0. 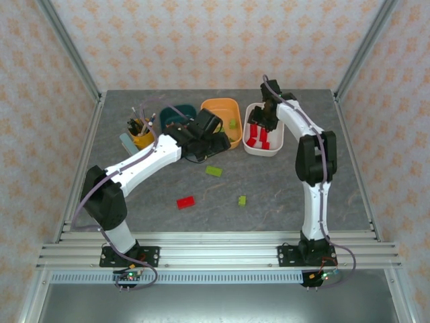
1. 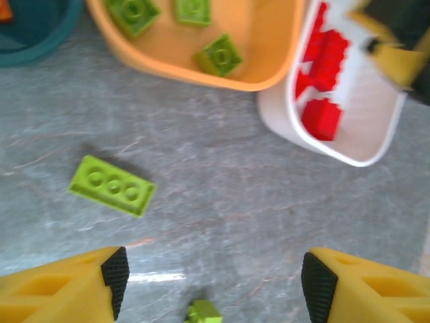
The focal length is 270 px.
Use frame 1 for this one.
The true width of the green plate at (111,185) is 0.033 metres.
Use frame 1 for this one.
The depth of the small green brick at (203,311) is 0.264 metres.
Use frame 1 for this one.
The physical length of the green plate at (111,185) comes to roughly 0.064 metres.
